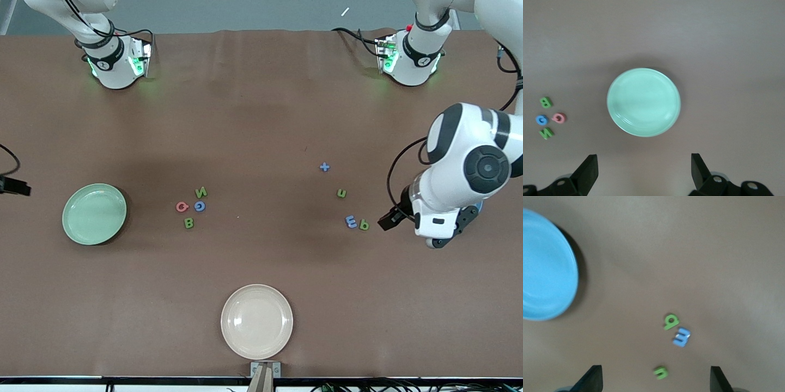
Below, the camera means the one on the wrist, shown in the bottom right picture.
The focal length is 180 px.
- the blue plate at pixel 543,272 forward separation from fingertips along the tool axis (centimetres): 19.8
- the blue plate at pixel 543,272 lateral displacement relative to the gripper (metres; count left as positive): 0.231
